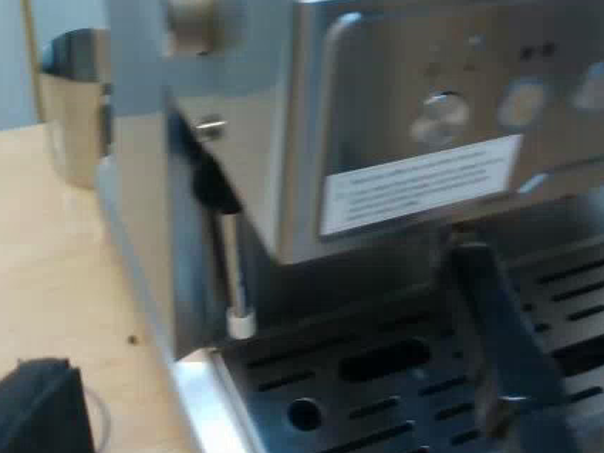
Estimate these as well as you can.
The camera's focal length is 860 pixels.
measured depth of pixel <356, 418>: 431 mm
Euclidean pixel <117, 301>–pixel <93, 169>: 109 mm
Euclidean distance pixel <586, 169> to pixel <78, 412>: 230 mm
pixel <78, 412>-to-pixel <97, 217> depth gap: 484 mm
depth at pixel <93, 169>: 605 mm
camera range gap pixel <63, 297> over pixel <586, 169>: 245 mm
pixel <117, 301> camera distance: 546 mm
